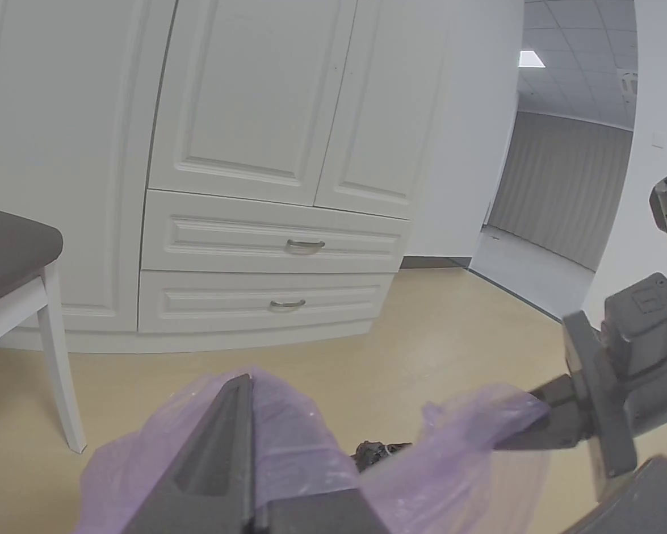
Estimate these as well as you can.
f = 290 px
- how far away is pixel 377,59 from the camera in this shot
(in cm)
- 64.9 cm
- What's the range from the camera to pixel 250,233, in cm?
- 65.4 cm
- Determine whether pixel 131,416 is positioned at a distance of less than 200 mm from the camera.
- no
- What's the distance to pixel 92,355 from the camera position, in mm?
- 565 mm
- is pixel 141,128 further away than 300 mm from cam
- yes
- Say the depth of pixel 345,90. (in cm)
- 63.8 cm
